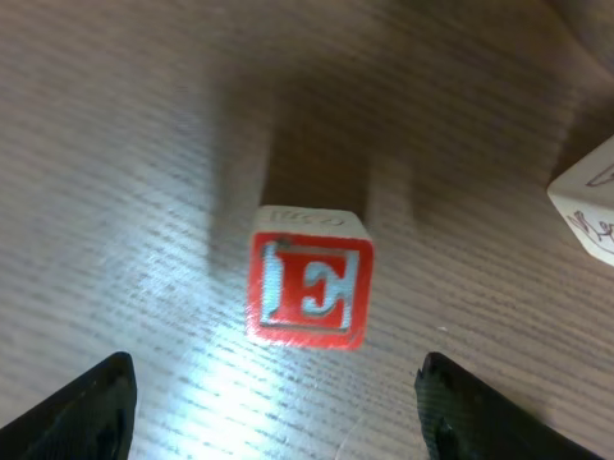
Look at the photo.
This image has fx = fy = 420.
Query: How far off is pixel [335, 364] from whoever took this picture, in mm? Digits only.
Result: 144
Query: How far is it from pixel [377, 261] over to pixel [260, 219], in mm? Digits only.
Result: 44
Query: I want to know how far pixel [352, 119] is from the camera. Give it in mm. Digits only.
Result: 123
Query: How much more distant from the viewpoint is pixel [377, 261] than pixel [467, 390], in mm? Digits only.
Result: 58
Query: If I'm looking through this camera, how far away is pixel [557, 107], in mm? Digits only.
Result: 125
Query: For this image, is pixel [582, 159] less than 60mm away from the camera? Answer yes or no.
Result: no
